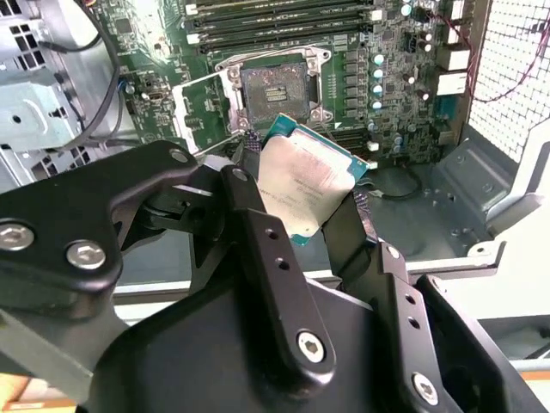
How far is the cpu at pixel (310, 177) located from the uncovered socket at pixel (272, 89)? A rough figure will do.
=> 8 inches
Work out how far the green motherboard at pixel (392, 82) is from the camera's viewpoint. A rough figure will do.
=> 12 inches
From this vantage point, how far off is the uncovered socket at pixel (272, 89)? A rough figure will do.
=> 12 inches
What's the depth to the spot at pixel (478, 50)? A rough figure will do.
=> 10 inches
